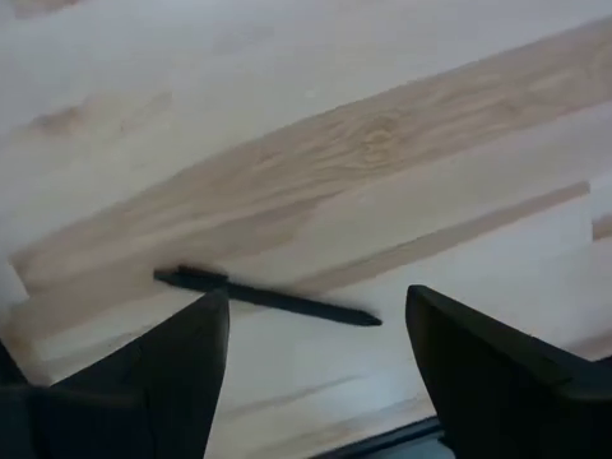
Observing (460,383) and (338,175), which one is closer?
(460,383)

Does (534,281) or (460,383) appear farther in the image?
(534,281)

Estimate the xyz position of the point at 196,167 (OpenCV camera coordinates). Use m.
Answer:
(-0.061, -0.034, 0.226)

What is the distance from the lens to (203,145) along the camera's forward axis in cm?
22.3

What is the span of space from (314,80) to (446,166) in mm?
93

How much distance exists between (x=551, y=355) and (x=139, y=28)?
0.708 feet

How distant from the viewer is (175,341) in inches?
2.87

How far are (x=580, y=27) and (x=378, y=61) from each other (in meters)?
0.115

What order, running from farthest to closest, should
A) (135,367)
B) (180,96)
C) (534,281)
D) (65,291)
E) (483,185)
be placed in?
(534,281) > (483,185) > (65,291) > (180,96) > (135,367)

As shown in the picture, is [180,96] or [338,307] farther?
[338,307]

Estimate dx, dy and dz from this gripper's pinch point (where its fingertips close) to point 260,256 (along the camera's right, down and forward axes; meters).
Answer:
(-0.030, -0.003, 0.139)

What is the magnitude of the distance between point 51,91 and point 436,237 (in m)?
0.233

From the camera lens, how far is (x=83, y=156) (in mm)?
214

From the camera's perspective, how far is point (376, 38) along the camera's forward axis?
0.220 meters

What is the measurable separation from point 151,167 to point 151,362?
17.7 centimetres

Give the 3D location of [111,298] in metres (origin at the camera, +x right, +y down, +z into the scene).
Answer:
(-0.118, 0.042, 0.242)

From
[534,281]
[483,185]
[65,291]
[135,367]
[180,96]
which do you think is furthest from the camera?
[534,281]

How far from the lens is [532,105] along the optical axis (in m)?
0.246

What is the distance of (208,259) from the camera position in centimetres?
24.4

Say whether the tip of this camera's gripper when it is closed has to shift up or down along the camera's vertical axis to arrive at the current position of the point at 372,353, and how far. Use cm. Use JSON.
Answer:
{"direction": "down", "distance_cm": 6.5}

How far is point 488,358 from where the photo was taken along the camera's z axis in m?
0.072

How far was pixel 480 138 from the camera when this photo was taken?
0.247 m

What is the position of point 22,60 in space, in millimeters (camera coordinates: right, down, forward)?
(-141, -84, 195)

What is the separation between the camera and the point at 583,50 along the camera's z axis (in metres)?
0.240

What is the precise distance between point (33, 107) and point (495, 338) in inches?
9.07

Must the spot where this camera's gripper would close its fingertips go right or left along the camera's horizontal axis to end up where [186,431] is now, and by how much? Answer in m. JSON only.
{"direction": "left", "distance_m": 0.024}

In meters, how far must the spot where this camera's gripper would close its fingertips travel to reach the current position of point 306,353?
0.178
